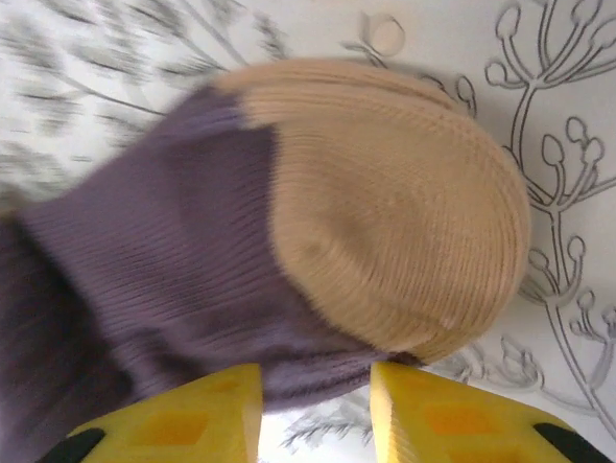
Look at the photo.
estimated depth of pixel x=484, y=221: 7.4 cm
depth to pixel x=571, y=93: 6.9 cm
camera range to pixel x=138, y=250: 10.4 cm
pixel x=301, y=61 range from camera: 8.5 cm
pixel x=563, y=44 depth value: 6.7 cm
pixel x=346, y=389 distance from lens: 9.8 cm
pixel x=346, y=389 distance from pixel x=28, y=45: 13.0 cm
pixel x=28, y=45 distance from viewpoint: 11.7 cm
